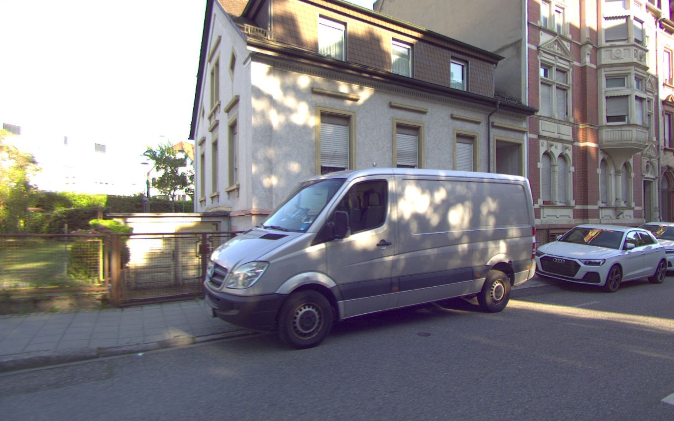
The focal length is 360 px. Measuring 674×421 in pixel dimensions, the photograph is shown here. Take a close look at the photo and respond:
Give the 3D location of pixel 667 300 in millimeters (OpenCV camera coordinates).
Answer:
(6348, 1672, 6844)

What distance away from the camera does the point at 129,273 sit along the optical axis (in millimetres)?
10737

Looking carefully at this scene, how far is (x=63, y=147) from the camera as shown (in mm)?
37115

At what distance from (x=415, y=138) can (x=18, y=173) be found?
12366 millimetres

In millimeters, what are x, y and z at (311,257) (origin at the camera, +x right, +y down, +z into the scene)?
(-316, 558, 4493)

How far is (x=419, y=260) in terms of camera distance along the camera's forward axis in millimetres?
5344

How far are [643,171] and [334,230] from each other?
24.7 metres

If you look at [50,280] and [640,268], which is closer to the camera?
[50,280]

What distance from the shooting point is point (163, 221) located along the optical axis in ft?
36.9

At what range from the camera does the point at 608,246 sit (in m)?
8.35

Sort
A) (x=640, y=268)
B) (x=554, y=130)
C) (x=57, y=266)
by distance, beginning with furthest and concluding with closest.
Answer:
(x=554, y=130), (x=640, y=268), (x=57, y=266)

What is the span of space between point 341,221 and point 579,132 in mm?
17885

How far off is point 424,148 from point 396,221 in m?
8.18

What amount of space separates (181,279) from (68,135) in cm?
3751

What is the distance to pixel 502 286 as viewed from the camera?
6417 mm

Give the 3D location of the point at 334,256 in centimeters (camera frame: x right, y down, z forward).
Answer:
(-4, 57, 466)

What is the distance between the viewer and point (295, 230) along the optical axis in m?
4.52

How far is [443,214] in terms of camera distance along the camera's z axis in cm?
560

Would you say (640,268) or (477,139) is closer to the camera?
(640,268)

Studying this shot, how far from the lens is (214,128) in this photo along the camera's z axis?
1421cm

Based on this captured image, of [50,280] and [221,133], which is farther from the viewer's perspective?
[221,133]

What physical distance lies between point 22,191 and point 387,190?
1244cm

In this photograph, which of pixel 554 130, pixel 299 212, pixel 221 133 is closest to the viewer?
pixel 299 212
